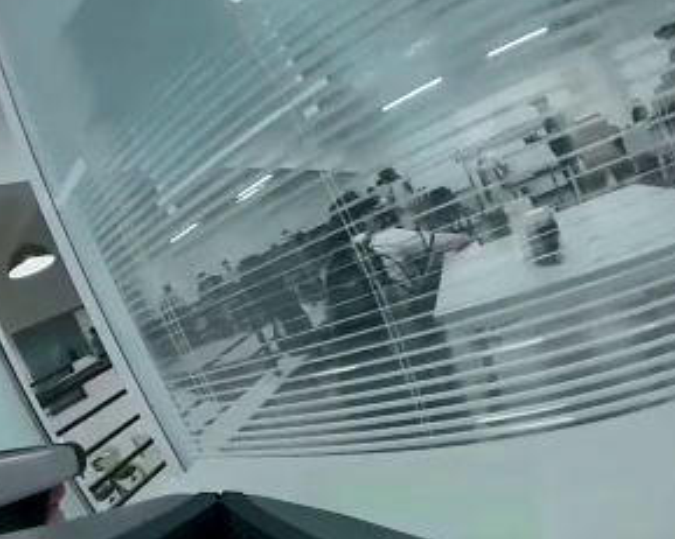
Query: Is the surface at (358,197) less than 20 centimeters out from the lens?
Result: No.
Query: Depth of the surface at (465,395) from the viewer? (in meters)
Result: 0.428 meters.
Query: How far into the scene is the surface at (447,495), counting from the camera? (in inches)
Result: 14.0 inches.
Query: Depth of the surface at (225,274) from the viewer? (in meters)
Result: 0.503 meters.
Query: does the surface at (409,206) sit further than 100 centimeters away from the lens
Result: No.
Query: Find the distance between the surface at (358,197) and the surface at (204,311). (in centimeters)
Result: 29.8 centimeters.
